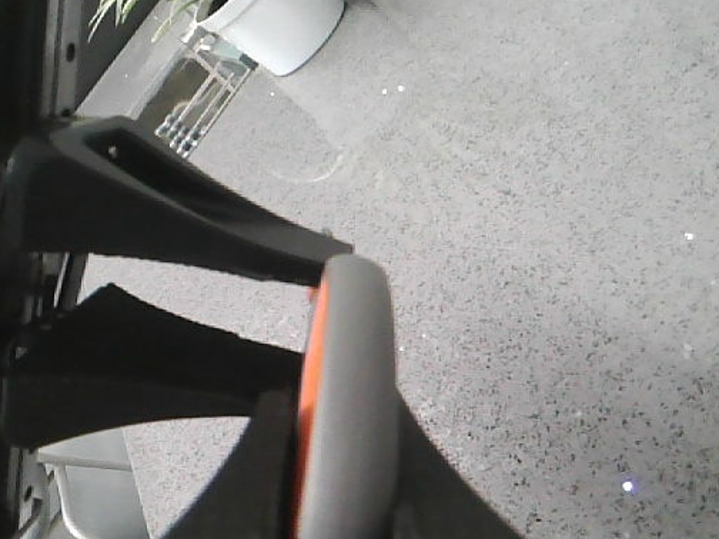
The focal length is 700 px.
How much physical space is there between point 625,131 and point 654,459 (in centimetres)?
21.2

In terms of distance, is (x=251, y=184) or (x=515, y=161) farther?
(x=251, y=184)

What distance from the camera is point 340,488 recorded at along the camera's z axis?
0.258 feet

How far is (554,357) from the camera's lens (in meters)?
0.38

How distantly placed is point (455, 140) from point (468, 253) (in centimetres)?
12.6

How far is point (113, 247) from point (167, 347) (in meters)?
0.04

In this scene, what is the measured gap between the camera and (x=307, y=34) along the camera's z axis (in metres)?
0.87

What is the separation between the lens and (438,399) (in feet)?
1.39

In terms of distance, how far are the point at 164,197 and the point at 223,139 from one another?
842 mm

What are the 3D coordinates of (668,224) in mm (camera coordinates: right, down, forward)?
(164, -24, 382)

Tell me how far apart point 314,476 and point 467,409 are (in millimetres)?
335

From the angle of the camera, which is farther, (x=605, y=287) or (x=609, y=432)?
(x=605, y=287)

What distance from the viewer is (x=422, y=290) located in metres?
0.49

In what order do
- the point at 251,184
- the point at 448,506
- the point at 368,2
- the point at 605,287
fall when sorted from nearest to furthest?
1. the point at 448,506
2. the point at 605,287
3. the point at 251,184
4. the point at 368,2

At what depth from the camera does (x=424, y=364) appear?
0.45 metres

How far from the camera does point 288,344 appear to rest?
1.851 ft

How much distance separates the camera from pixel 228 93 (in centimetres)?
106.4

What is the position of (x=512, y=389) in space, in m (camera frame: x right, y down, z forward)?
(0.084, 0.066, 0.390)

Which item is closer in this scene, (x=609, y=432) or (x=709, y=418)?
(x=709, y=418)

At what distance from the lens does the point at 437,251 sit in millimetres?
500

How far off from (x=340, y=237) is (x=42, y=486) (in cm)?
41.4

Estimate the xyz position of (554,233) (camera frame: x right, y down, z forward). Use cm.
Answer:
(11.9, -2.2, 43.4)

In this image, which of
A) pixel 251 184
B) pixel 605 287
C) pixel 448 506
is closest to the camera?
pixel 448 506
